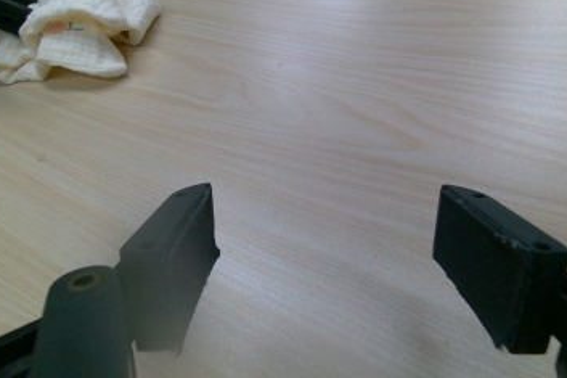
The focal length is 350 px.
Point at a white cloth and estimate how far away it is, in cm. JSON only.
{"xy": [73, 26], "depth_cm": 25.1}
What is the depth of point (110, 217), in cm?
17.6
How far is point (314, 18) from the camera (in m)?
0.264
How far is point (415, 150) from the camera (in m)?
0.175
